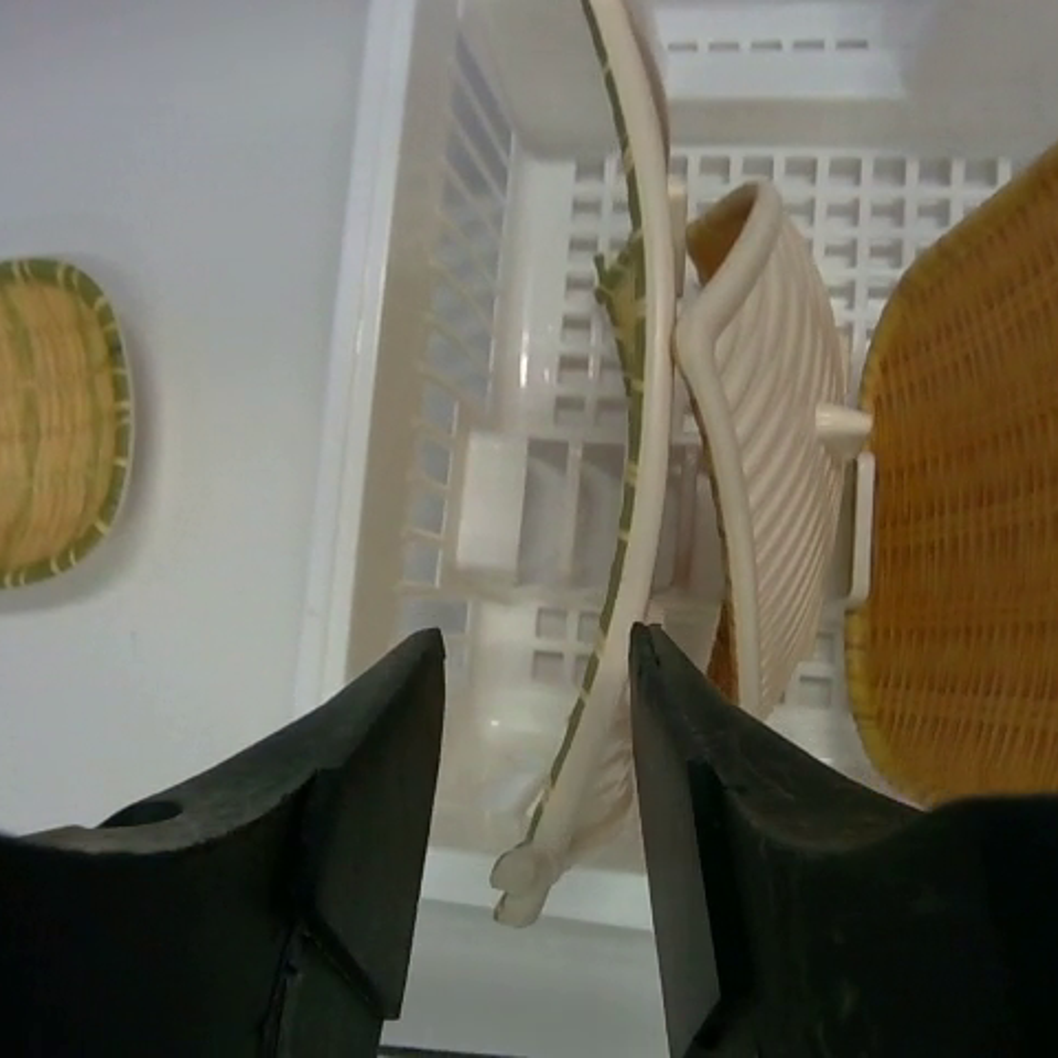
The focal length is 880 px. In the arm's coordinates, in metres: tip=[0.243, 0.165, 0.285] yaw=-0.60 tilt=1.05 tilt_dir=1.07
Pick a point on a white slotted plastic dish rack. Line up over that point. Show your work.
White slotted plastic dish rack: at (887, 115)
Spot straight below the gripper: (657, 669)
Gap right in the image ≈ 0.111 m
Gap up in the image ≈ 0.236 m
Image right, in the arm's axes = (cos(yaw), sin(yaw)) = (cos(-0.60), sin(-0.60)) = (0.825, -0.565)
Image up, in the arm's axes = (-sin(yaw), cos(yaw)) = (0.565, 0.825)
Move = gap right × image right + gap up × image up = 0.111 × (0.825, -0.565) + 0.236 × (0.565, 0.825) = (0.225, 0.132) m
New position = tip + move = (0.243, 0.165) + (0.225, 0.132) = (0.468, 0.297) m
Distance to move = √(0.225² + 0.132²) = 0.261 m
Already lined up (within 0.02 m)? 0.261 ≥ 0.02, so no
